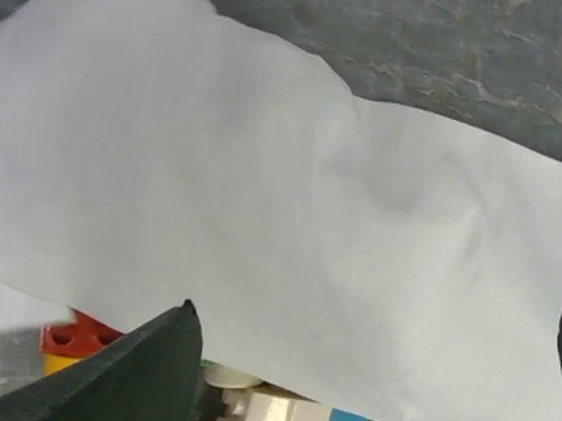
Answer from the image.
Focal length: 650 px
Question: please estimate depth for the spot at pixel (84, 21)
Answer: about 9.6 in

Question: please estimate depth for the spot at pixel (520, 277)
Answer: about 13.6 in

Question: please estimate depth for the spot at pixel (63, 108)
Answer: about 9.3 in

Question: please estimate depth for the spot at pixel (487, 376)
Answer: about 13.4 in

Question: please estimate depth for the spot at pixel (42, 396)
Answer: about 3.8 in

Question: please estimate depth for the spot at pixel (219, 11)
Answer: about 11.9 in

